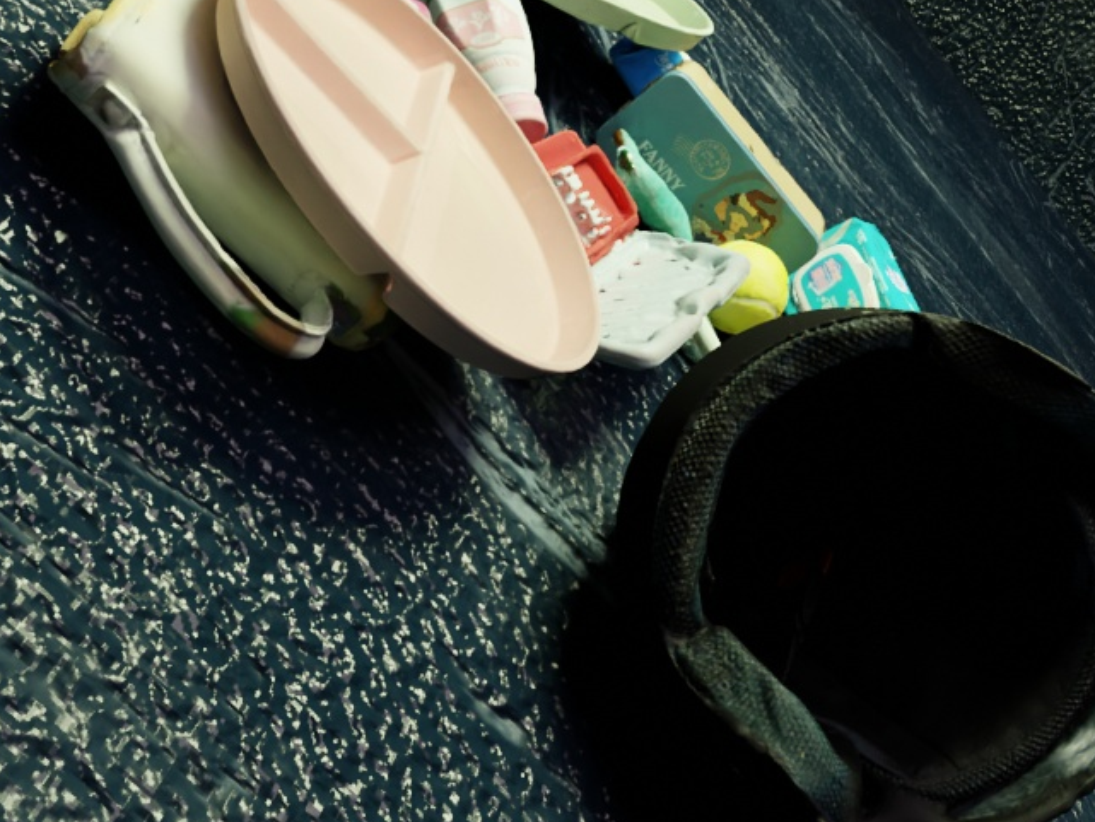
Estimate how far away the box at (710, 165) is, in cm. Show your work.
Opposite edges: (637, 92), (800, 267)
Actual size ≈ 17.2 cm
Apparent size = √((800 - 637)² + (267 - 92)²) = 239 px
Focal length ≈ 1570 px
Depth = focal length × actual size / apparent size = 1570 × 17.2 / 239 = 113.0 cm
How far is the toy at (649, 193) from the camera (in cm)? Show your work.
Opposite edges: (614, 135), (694, 239)
Actual size ≈ 9.0 cm
Apparent size = √((694 - 614)² + (239 - 135)²) = 131 px
Depth = focal length × actual size / apparent size = 1570 × 9.0 / 131 = 107.9 cm
